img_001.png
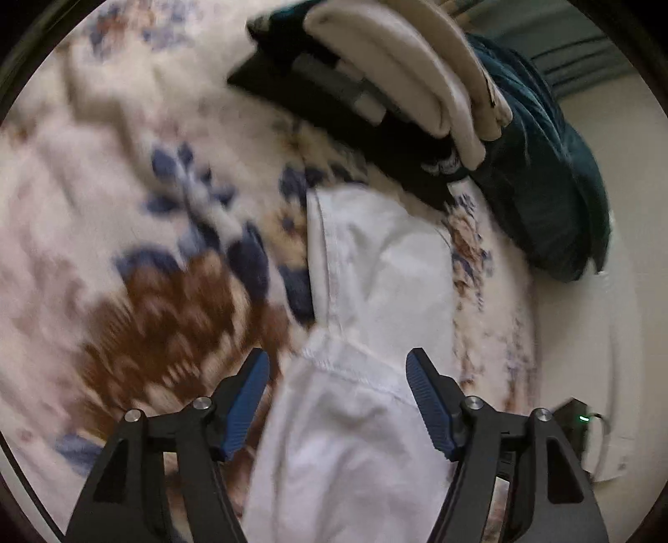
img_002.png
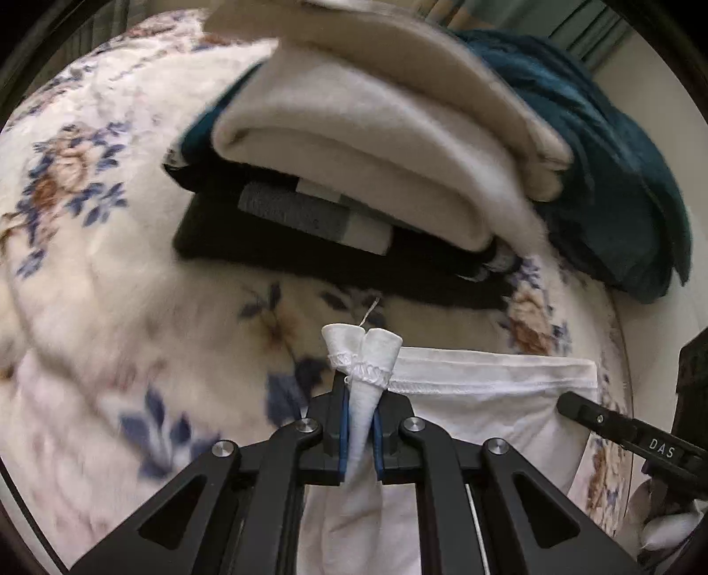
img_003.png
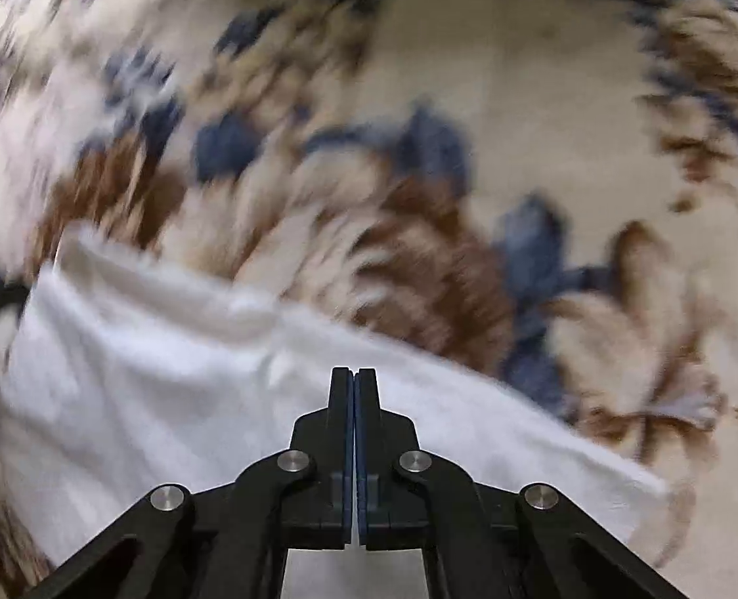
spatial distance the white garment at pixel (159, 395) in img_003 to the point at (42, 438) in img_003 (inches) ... 4.2
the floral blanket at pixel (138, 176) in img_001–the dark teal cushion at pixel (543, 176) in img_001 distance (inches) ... 23.7
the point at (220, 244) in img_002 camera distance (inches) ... 6.3
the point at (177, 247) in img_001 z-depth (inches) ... 4.3
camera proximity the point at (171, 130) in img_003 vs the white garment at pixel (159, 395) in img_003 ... white garment at pixel (159, 395) in img_003
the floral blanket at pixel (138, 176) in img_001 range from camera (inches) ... 3.8
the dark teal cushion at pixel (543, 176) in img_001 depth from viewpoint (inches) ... 14.0
